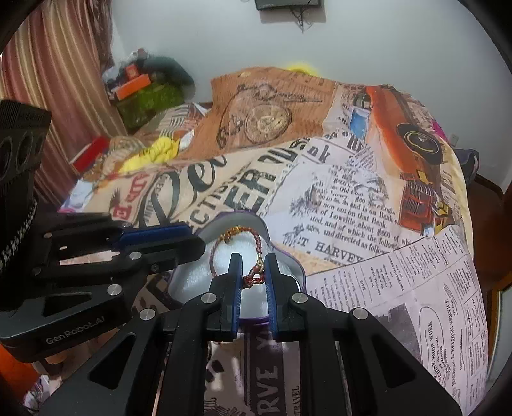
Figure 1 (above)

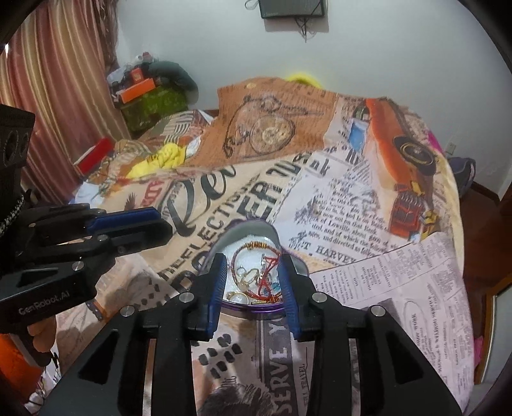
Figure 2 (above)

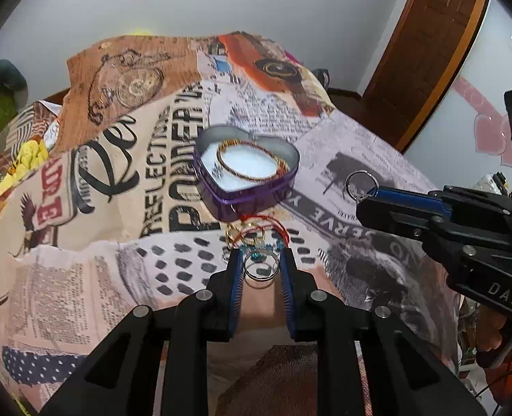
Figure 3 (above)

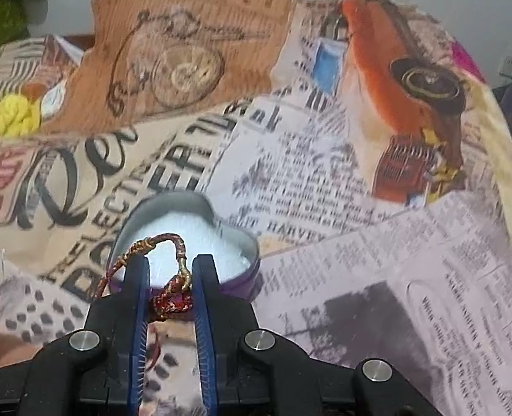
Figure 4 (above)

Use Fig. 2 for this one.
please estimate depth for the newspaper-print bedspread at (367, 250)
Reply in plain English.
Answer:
Looks like 20 centimetres.
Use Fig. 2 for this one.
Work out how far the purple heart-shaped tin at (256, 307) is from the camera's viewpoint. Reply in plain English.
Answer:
The camera is 15 centimetres from the purple heart-shaped tin at (256, 307).
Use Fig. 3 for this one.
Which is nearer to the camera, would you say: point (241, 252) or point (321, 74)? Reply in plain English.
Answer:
Point (241, 252), I think.
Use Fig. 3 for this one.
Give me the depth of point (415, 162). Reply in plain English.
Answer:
Its depth is about 94 centimetres.
